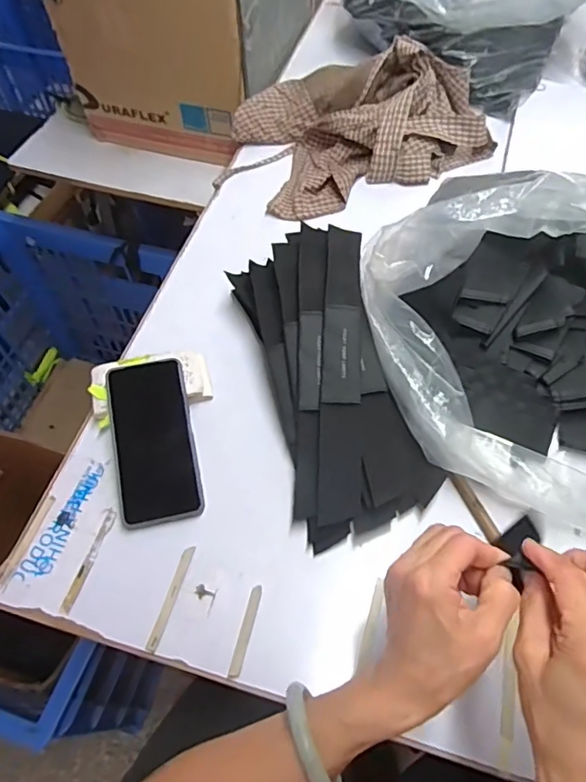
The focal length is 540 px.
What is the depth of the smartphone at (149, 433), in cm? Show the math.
Edge pixels: (139, 363), (165, 522)
Actual size across the line of sight ≈ 16.2 cm
Size in pixels = √((165 - 139)² + (522 - 363)²) = 161 px
Distance = focal length × actual size / size in pixels = 540 × 16.2 / 161 = 54.3 cm
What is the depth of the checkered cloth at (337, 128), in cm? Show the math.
Edge pixels: (213, 184), (469, 89)
Actual size across the line of sight ≈ 39.6 cm
Size in pixels = √((469 - 213)² + (184 - 89)²) = 273 px
Distance = focal length × actual size / size in pixels = 540 × 39.6 / 273 = 78.3 cm
